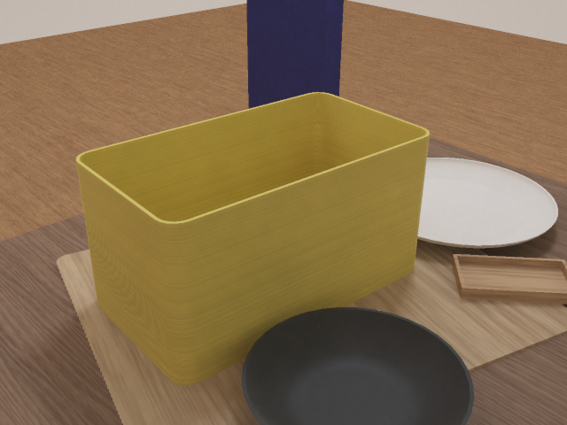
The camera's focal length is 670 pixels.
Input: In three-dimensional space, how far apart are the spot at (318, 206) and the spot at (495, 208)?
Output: Roughly 34 cm
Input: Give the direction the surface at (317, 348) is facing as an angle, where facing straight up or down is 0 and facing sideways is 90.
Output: Roughly 32°
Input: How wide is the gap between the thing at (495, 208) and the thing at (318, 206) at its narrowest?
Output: Roughly 1 cm
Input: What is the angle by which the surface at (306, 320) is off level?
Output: Roughly 54°
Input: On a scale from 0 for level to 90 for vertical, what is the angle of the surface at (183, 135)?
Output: Roughly 90°
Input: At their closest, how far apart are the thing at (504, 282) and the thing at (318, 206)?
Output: Roughly 4 cm
